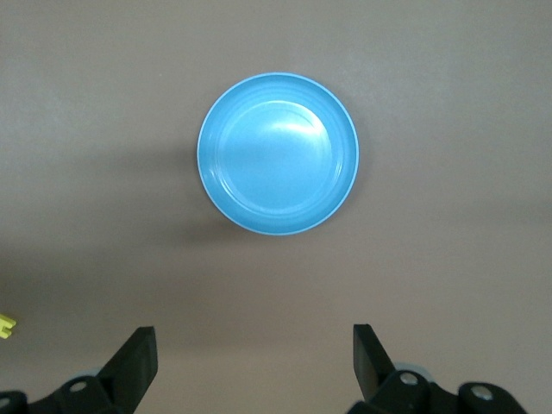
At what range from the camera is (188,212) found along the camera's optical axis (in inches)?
17.86

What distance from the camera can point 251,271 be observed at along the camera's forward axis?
472 mm

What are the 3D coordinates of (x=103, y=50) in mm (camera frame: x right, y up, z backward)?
(-215, 194, -406)

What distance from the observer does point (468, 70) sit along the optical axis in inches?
15.65

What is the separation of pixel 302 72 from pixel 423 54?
0.476 ft

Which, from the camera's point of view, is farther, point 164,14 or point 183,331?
point 183,331

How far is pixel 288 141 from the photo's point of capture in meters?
0.420

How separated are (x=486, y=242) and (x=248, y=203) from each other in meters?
0.326

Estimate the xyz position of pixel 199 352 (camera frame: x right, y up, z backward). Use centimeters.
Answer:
(-12.0, -22.0, -50.8)

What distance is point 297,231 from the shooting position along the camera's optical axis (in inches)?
16.85

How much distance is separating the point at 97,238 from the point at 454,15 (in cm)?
53.7

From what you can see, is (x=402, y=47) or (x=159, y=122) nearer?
(x=402, y=47)

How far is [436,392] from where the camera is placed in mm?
103

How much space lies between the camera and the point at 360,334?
138 mm

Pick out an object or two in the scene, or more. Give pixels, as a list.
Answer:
- yellow scrap (6, 324)

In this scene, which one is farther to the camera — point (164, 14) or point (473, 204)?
point (473, 204)

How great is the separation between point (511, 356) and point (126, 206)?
59.8 centimetres

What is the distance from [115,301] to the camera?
491mm
